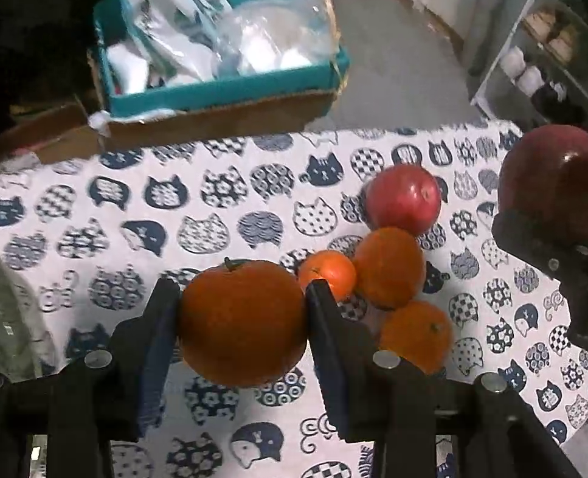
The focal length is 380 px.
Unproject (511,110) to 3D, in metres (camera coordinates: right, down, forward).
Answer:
(0.778, -0.412, 1.093)

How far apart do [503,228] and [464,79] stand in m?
1.425

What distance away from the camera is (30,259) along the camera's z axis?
237 mm

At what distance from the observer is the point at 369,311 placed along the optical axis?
0.319m

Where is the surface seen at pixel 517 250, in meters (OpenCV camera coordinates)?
(0.095, 0.008, 0.138)

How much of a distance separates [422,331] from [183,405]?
0.589ft

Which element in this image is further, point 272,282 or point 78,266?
point 78,266

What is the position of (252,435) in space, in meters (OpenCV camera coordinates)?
(-0.025, 0.141, 0.240)

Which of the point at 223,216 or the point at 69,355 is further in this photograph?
the point at 223,216

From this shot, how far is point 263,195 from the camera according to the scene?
33.3 cm

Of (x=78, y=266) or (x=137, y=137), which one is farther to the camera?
(x=137, y=137)

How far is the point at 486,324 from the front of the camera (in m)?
0.340

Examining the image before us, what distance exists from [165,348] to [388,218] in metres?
0.262

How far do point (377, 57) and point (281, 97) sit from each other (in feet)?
2.921

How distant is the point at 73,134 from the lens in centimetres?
55.8

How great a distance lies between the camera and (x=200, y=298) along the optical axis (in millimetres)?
108

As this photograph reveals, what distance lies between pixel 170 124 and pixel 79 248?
25.2cm

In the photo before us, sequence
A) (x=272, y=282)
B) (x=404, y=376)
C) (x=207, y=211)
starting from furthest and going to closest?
(x=207, y=211) > (x=272, y=282) > (x=404, y=376)

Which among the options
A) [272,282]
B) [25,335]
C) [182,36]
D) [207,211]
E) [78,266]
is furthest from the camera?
[182,36]

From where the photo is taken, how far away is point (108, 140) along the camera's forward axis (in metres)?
0.429

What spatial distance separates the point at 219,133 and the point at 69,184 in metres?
0.268

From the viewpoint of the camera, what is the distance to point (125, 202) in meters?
0.287

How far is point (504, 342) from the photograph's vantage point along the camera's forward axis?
0.333 metres
